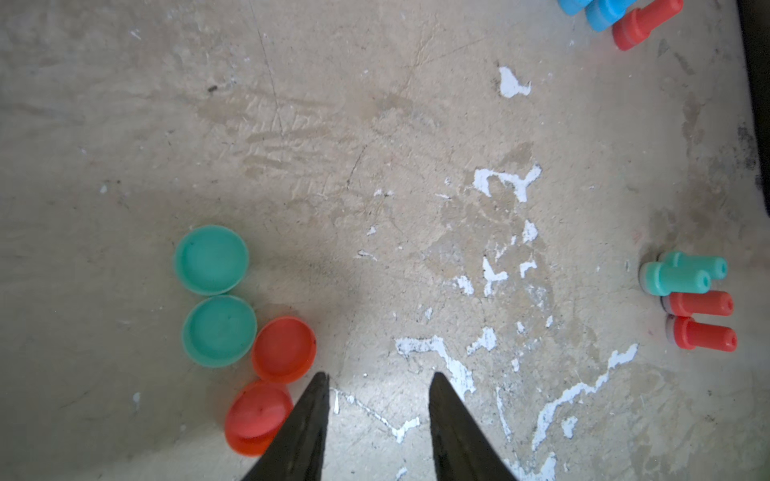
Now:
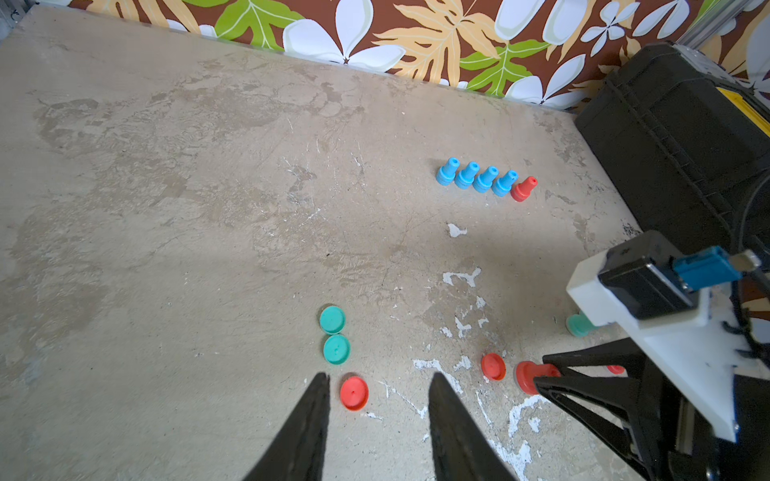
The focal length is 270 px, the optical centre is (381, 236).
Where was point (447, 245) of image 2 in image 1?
[491, 112]
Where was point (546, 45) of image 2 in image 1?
out of view
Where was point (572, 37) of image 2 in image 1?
out of view
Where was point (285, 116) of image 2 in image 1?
out of view
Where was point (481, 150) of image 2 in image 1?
out of view
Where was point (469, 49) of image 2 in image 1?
out of view
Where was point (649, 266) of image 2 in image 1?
moved
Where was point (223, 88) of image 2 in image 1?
out of view
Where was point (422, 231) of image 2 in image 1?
[448, 72]
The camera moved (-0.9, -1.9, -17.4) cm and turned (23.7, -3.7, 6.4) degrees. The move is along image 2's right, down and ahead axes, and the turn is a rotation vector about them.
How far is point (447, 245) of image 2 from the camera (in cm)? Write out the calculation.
In image 1: (491, 112)
Lens distortion: small, but non-square pixels can throw off triangulation
Estimated depth: about 36.7 cm
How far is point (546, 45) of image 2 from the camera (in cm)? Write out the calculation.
In image 1: out of view, so can't triangulate
Estimated depth: about 56.8 cm
